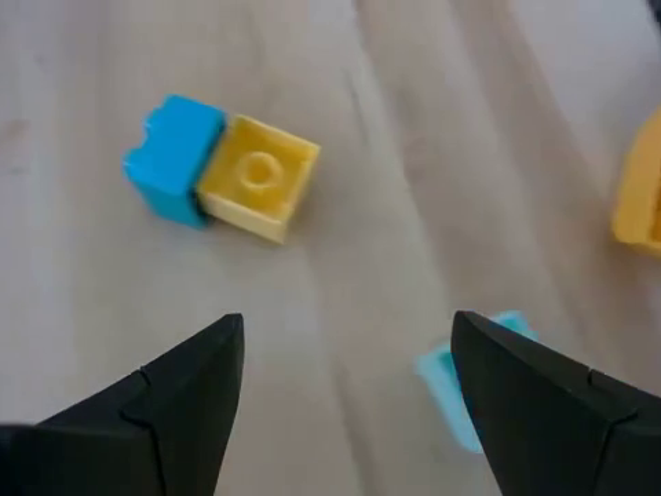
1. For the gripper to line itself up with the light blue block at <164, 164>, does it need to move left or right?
left
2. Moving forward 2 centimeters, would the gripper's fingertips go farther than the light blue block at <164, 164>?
no
